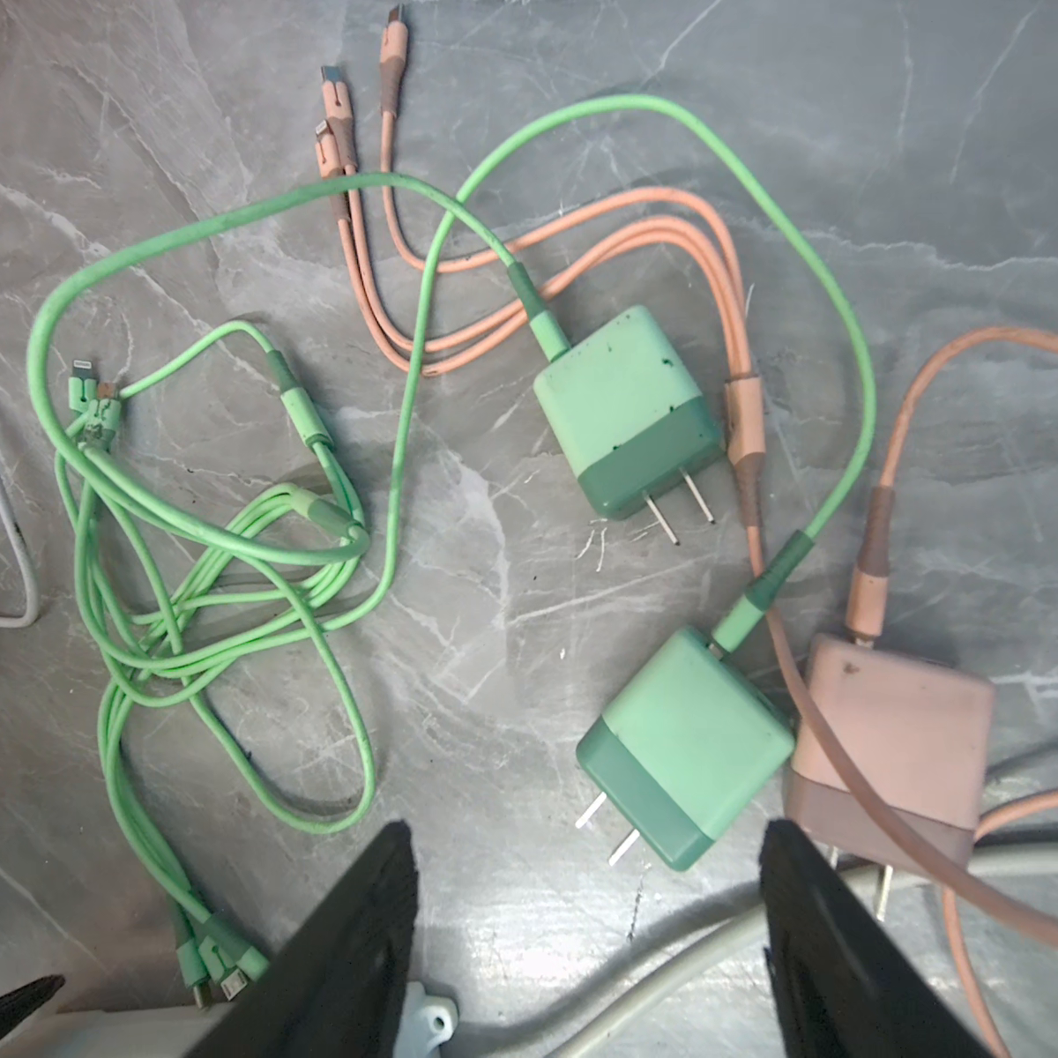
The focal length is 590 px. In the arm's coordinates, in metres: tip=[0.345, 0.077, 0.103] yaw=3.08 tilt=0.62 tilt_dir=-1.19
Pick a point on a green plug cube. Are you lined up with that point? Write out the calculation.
Green plug cube: at (688, 743)
Going straight down, the gripper lands at: (654, 737)
Gap right in the image ≈ 0.009 m
Gap up in the image ≈ 0.000 m
Image right, in the arm's axes = (cos(yaw), sin(yaw)) = (cos(3.08), sin(3.08)) = (-0.998, 0.062)
Image up, in the arm's axes = (-sin(yaw), cos(yaw)) = (-0.062, -0.998)
Move = gap right · image right + gap up · image up = 0.009 · (-0.998, 0.062) + 0.000 · (-0.062, -0.998) = (-0.009, 0.001) m
Goal = tip + move = (0.345, 0.077) + (-0.009, 0.001) = (0.336, 0.078) m
Length of the move = √((-0.009)² + 0.001²) = 0.009 m
Lined up (within 0.02 m)? 0.009 < 0.02, so yes
